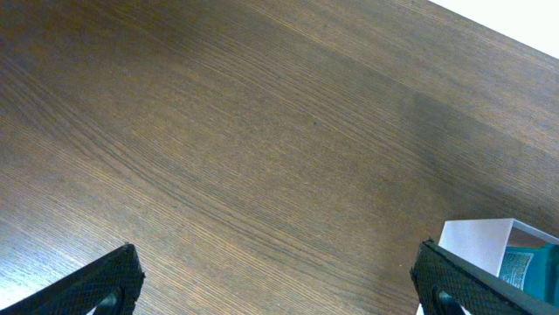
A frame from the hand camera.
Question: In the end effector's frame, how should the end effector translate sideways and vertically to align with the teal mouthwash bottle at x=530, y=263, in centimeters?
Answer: Right: 19.9 centimeters and down: 10.1 centimeters

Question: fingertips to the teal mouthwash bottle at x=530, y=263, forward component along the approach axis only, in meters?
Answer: 0.093 meters

